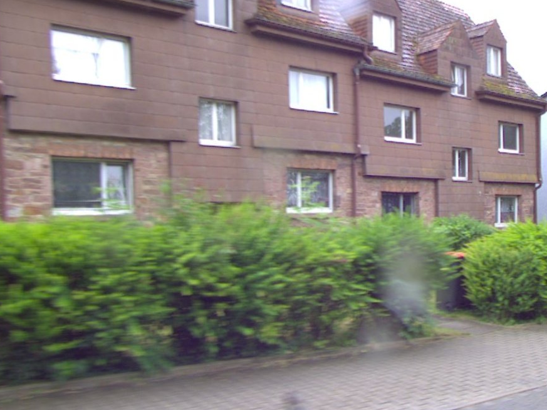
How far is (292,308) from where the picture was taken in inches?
284

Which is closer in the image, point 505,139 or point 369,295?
point 369,295

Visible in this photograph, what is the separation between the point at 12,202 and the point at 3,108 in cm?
175

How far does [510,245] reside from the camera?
9.79 m

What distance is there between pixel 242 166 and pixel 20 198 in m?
5.17

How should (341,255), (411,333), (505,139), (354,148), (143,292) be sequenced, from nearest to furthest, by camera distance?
(143,292)
(341,255)
(411,333)
(354,148)
(505,139)

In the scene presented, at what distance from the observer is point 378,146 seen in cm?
1848

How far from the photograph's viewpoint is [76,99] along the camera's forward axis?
13.4 m

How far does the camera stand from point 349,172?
18.0 m

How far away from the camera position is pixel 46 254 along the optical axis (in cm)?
532

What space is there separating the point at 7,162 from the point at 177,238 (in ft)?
26.2

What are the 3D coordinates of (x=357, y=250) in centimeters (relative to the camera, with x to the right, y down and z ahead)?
(103, 53, 753)

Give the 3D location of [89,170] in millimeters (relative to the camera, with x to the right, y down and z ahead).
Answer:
(-4027, -708, 14216)

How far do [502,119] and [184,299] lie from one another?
19221mm

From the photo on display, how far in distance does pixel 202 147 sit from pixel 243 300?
9096 mm

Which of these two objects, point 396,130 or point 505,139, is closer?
point 396,130

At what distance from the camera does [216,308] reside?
21.7ft

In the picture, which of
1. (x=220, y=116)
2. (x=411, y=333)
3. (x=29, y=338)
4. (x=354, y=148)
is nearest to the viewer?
(x=29, y=338)

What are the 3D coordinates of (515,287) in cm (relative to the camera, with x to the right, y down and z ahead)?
(385, 126, 956)

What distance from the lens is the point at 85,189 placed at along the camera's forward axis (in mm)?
14099

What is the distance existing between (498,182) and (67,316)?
1964cm

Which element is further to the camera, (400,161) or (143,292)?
(400,161)

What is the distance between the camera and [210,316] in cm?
652
